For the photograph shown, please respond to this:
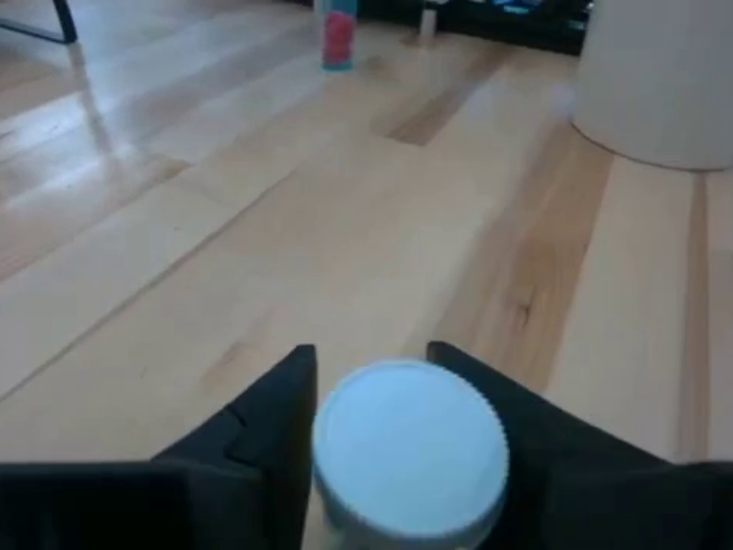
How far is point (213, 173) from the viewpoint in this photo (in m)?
0.23

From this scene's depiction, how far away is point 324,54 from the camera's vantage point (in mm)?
342

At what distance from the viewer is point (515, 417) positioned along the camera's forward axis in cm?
7.2

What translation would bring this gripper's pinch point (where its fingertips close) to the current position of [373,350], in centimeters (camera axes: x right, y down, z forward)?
(0.1, 0.4, 4.8)

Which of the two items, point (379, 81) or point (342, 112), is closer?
point (342, 112)

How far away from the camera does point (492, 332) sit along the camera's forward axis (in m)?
0.17

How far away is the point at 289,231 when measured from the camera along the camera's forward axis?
0.20 meters

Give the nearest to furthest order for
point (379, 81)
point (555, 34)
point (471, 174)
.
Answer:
1. point (471, 174)
2. point (379, 81)
3. point (555, 34)

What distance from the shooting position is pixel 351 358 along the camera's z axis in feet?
0.51

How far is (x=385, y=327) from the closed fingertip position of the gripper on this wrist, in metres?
0.06

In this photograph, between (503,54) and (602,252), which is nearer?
(602,252)

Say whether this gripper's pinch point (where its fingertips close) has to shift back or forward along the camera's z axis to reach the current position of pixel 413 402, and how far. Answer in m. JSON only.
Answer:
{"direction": "back", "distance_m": 0.039}

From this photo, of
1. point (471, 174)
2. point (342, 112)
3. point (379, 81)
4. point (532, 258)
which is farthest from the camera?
point (379, 81)

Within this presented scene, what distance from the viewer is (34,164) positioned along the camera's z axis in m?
0.23

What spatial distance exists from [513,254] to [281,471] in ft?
0.52

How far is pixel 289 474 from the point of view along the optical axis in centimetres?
7.2

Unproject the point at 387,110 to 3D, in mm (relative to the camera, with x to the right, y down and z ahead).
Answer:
(12, -100, 302)

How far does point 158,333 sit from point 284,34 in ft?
1.09

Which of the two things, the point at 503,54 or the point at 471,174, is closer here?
the point at 471,174

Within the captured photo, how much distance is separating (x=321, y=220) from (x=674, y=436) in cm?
14.1

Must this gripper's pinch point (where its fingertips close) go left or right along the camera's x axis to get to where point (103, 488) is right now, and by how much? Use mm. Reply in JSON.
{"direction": "left", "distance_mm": 20}

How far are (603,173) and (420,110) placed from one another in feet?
0.36

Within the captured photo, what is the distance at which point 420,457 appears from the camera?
65 mm

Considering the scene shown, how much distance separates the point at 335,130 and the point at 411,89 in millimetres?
83

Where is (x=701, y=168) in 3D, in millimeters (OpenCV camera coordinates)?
(175, -56, 272)

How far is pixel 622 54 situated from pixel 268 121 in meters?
0.19

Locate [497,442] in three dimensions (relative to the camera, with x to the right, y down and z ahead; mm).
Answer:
(18, 23, 69)
